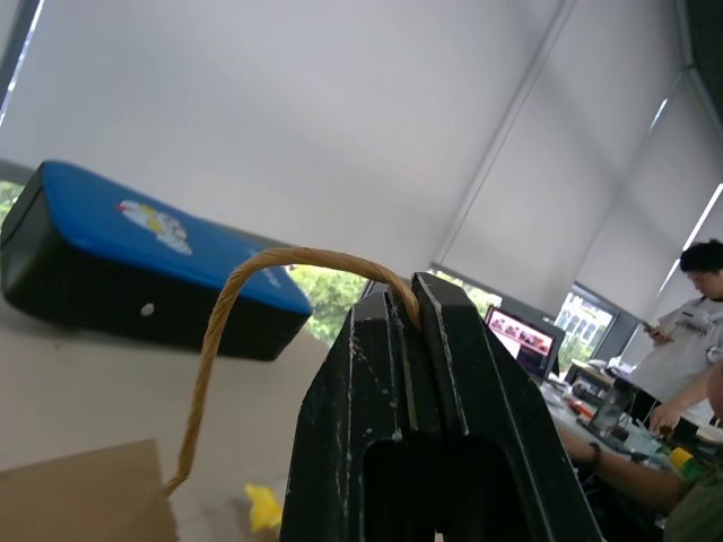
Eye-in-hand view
What depth does the camera see the spot at (271, 350) at? Use cm. Reply in plain English.
The spot at (271, 350) has a depth from the camera of 60.5 cm.
Roughly how far is the spot at (86, 64) from the spot at (271, 350) in the actual scene? Use cm. Reply in plain English.
From the spot at (86, 64) to the spot at (271, 350) it is 52.5 cm.
Let me know the depth of the spot at (66, 70). Use cm. Reply in plain English.
In camera coordinates, the spot at (66, 70) has a depth of 66.9 cm.
depth from camera for the spot at (437, 305)
Use cm. Reply in plain English.
The image puts the spot at (437, 305) at a depth of 7.5 cm.
Estimate depth: the spot at (425, 333). Use cm. Reply in plain English.
Looking through the camera, the spot at (425, 333) is about 7.4 cm away.
Could you estimate how far the spot at (86, 64) is from the camera? Use cm. Reply in plain English.
The spot at (86, 64) lies at roughly 68.2 cm from the camera.
From the camera, how far is the spot at (24, 335)? Use cm. Reply in plain English.
Measured from the camera, the spot at (24, 335) is 40.8 cm away.
Under 30 cm from the camera, the spot at (19, 77)? Return a boolean.
false
